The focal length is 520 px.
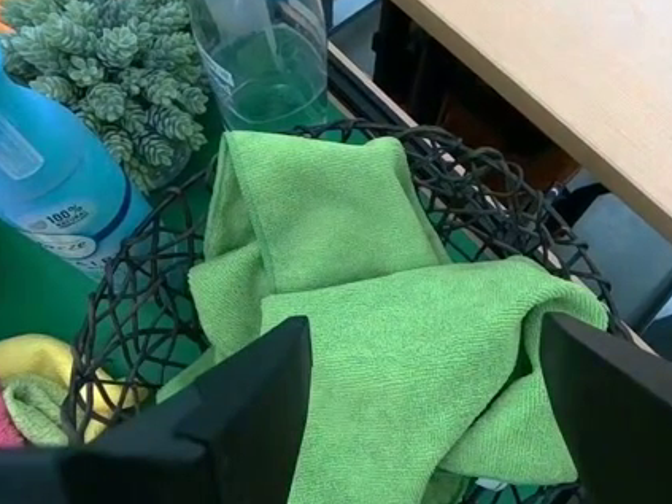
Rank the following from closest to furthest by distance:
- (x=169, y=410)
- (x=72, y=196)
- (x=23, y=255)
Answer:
(x=169, y=410) < (x=72, y=196) < (x=23, y=255)

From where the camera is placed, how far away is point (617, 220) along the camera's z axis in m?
1.32

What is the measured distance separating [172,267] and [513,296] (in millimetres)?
210

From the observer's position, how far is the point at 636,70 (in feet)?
1.46

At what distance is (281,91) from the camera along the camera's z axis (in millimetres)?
349

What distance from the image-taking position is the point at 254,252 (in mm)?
323

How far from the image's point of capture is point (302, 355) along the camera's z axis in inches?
3.75

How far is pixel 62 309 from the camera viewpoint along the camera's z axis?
1.278 ft

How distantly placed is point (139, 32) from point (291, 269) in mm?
176

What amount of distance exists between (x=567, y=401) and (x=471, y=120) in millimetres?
915

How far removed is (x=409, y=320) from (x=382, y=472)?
0.270ft

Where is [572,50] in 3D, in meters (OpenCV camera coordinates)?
(0.214, -0.182, 0.452)

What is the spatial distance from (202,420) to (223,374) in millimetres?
14

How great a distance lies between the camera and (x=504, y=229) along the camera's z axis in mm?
351

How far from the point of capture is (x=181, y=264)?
0.34 m

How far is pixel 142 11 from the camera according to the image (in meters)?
0.34

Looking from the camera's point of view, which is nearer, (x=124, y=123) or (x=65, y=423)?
(x=65, y=423)

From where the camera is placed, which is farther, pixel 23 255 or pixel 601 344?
pixel 23 255

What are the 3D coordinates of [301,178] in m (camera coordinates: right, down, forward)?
(-0.020, -0.042, 0.302)

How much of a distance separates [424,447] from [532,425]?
5.9 centimetres

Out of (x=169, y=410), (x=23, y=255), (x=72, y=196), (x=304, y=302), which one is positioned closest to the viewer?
(x=169, y=410)

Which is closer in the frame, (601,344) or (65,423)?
(601,344)

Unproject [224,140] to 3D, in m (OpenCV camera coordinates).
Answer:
(-0.062, -0.063, 0.299)
